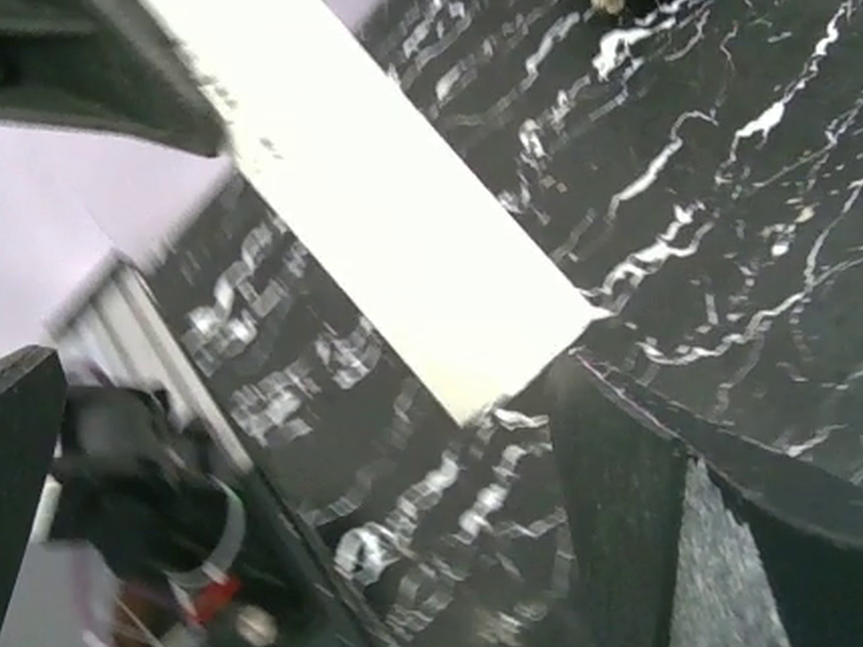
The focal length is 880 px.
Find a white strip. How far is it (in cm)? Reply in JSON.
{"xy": [454, 285], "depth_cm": 16.3}
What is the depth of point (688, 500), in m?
0.090
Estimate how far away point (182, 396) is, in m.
0.652
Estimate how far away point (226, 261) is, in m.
0.707
